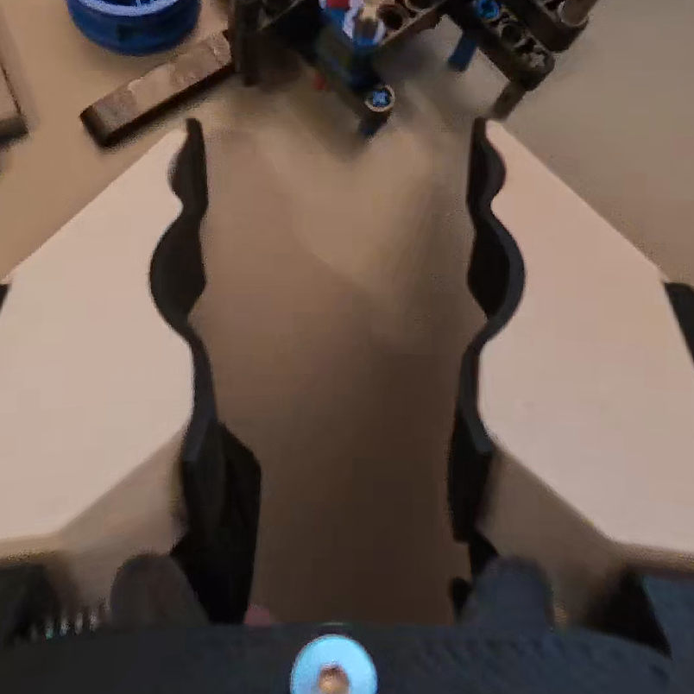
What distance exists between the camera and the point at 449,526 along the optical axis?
16.1 cm

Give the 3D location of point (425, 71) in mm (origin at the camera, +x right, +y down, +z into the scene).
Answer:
(20, -69, 162)

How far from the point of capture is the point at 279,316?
0.508ft

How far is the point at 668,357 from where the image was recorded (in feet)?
0.272

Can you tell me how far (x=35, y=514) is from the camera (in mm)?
68

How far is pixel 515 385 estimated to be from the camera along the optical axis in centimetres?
8.0

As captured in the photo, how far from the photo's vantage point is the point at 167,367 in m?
0.081

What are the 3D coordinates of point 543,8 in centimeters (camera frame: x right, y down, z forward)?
(3.9, -6.7, 12.6)

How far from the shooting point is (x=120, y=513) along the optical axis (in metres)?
0.070

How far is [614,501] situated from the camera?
0.229 feet

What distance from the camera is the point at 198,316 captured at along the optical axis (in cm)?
15.1
